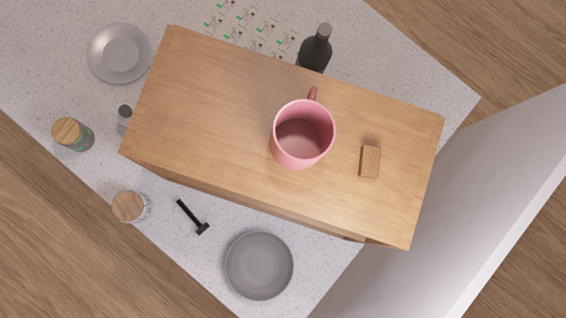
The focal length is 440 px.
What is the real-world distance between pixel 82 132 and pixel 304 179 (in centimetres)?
61.3

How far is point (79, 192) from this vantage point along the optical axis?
175.7 centimetres

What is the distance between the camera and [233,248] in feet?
3.606

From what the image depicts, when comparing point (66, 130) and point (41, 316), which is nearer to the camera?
point (66, 130)

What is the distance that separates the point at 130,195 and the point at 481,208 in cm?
76.3

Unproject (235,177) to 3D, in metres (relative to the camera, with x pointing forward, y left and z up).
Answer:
(0.722, 0.078, -0.031)

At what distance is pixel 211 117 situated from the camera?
73.3 cm

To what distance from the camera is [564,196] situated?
75.94 inches

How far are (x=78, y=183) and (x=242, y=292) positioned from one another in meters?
1.023

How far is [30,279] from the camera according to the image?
66.63 inches

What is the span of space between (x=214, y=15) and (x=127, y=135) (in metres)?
0.618

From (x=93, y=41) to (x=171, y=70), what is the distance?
1.813ft

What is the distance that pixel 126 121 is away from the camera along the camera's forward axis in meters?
1.054

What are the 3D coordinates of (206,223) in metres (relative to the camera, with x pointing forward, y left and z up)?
(1.104, 0.192, -0.163)

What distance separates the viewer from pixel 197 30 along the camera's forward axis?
1.206m

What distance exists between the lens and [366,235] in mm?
726

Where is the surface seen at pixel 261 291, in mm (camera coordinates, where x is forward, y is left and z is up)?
(1102, 53, -333)

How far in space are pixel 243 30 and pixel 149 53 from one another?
0.262 m

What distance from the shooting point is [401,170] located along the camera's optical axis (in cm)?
74.7
